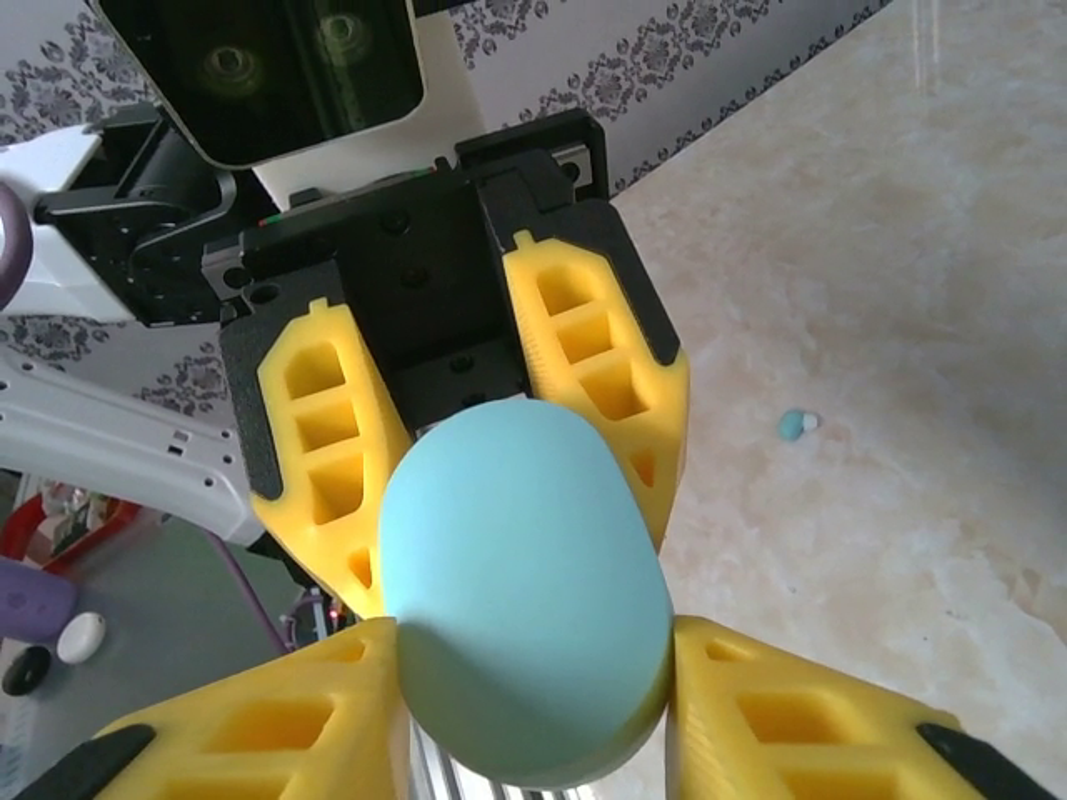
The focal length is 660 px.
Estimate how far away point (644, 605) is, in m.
0.08
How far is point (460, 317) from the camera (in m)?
0.17
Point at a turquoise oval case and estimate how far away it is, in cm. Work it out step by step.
Position in the image: (524, 584)
Opposite edges: (400, 621), (659, 568)
Size in the image = sqrt((659 - 400)**2 + (621 - 568)**2) = 264 px
Actual size ~ 3.6 cm
Distance from the camera = focal length * actual size / size in the image = 660 * 3.6 / 264 = 9.0 cm
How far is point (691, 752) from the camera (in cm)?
7.3
